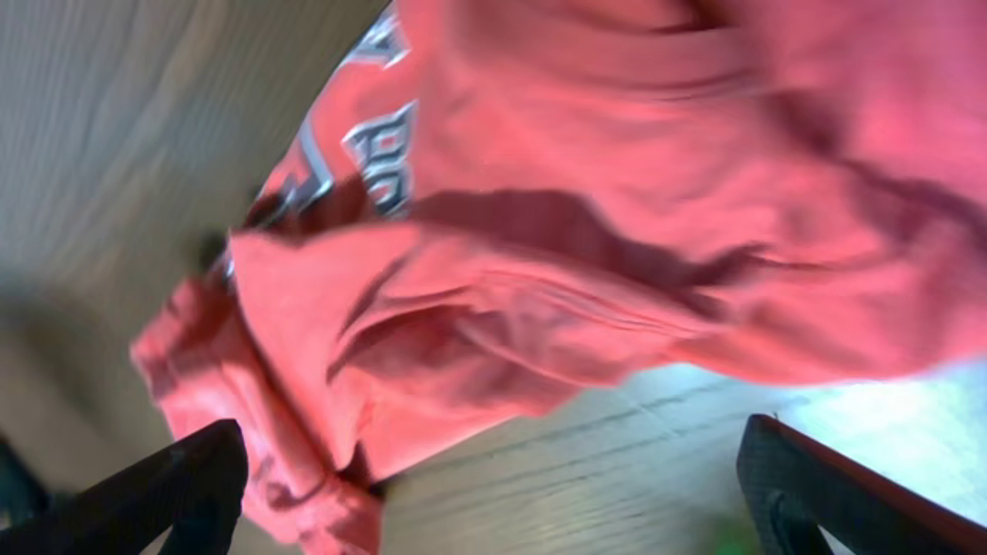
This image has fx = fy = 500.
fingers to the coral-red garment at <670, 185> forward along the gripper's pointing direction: 7.1 cm
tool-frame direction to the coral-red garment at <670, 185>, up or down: up
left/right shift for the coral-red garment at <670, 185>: right by 5.2 cm
